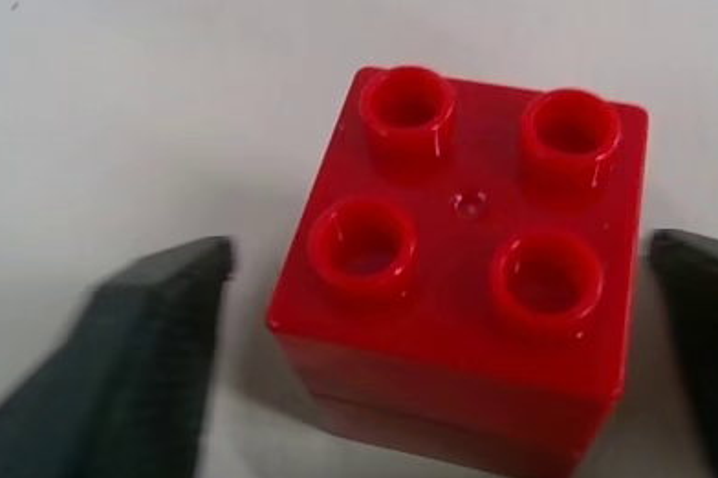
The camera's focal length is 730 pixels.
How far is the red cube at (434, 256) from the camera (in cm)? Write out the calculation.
Physical size ≈ 3.6 cm
Opposite edges: (299, 223), (630, 305)
Size in the image = √((630 − 299)² + (305 − 223)²) = 341 px
Depth = focal length × physical size ÷ size in the image = 730 × 3.6 ÷ 341 = 7.7 cm
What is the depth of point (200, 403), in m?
0.085
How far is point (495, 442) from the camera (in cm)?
8.6
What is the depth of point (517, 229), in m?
0.077
